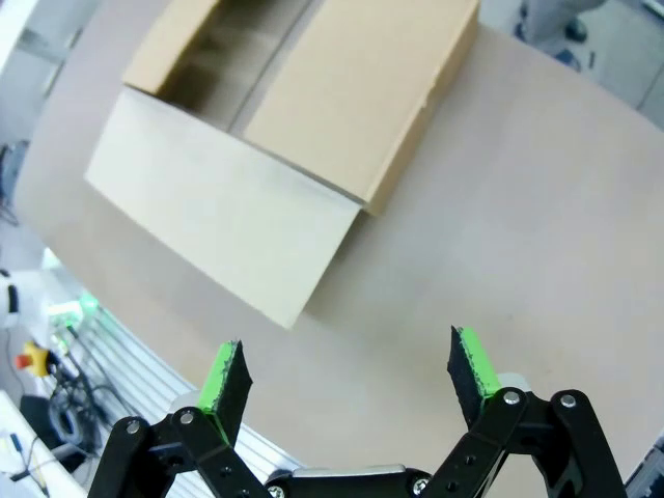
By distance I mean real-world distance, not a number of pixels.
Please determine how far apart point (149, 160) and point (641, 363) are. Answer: 62 cm
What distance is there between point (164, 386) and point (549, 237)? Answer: 68 cm
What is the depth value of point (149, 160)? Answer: 38 cm
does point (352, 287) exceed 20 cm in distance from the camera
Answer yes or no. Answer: yes
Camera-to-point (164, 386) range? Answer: 65 cm
